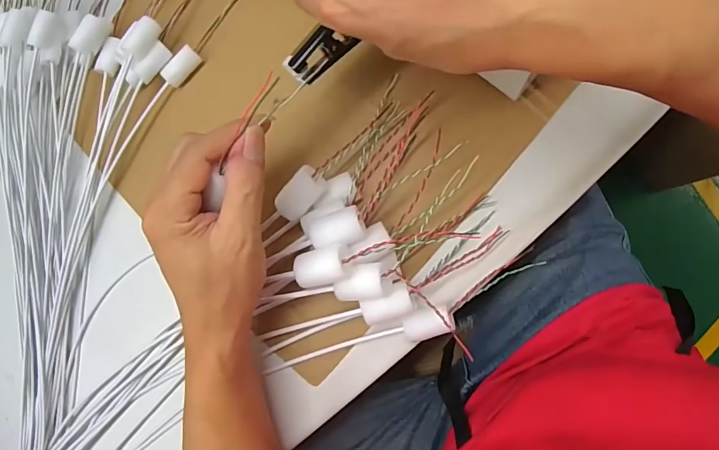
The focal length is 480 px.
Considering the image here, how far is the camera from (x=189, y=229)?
0.25m

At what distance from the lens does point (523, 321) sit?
0.46m

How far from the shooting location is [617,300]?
0.42m

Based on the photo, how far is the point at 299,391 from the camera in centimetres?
34.7

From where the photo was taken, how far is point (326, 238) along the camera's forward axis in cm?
29.3

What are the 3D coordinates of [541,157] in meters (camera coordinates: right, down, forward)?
(0.132, -0.051, 0.328)

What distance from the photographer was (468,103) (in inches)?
13.16

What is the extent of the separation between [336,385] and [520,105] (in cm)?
25.0

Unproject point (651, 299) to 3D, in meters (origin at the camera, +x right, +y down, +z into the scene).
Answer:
(0.321, 0.079, 0.448)

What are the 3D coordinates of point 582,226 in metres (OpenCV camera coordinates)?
(0.229, 0.000, 0.454)

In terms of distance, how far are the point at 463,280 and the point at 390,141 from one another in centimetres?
11.2

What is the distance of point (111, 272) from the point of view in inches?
15.13

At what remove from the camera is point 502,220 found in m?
0.33

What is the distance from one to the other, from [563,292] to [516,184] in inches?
6.75

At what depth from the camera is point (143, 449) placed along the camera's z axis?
0.37 meters

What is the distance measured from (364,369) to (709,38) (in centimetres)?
30.4
